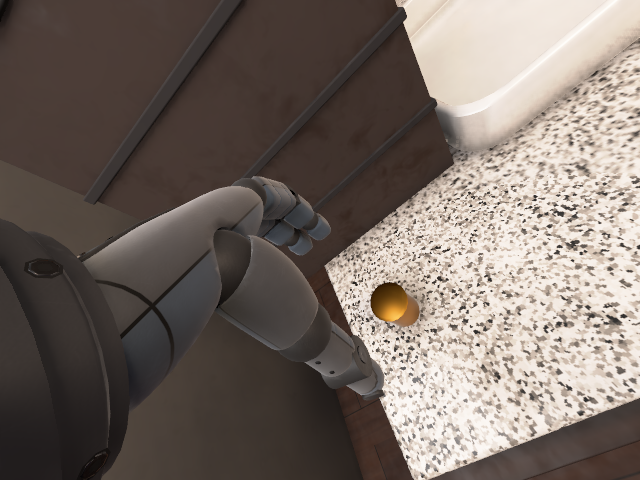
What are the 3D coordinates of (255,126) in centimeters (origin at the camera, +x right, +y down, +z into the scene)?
(-7.9, -13.8, 29.4)

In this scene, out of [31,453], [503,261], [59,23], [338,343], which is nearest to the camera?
[31,453]

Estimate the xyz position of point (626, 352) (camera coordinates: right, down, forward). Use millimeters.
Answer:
(297, 109, 234)

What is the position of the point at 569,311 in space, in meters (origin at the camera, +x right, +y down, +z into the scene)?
(0.279, 0.080, 0.269)

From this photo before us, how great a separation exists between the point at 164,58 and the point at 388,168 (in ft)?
1.034

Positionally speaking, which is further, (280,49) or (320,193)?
(320,193)

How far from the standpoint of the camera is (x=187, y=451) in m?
0.635

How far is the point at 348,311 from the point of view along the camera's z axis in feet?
1.447

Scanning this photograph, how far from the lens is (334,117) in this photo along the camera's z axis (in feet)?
1.034

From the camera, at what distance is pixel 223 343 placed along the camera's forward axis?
926 millimetres

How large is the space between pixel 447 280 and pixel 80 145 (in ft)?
1.587

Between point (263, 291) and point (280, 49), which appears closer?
point (263, 291)

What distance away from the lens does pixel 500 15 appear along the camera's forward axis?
0.499 m

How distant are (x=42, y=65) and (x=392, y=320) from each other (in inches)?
17.48

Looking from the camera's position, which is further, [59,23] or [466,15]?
[466,15]

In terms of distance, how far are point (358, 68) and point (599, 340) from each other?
15.34 inches

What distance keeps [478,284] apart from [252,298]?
35.8 cm

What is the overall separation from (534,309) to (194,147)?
1.478ft

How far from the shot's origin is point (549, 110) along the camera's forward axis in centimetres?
37.4

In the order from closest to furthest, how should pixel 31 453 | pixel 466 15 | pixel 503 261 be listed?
pixel 31 453 < pixel 503 261 < pixel 466 15

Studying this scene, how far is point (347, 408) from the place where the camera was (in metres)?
1.190

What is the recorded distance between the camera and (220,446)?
70.0 cm

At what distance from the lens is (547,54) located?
318 millimetres
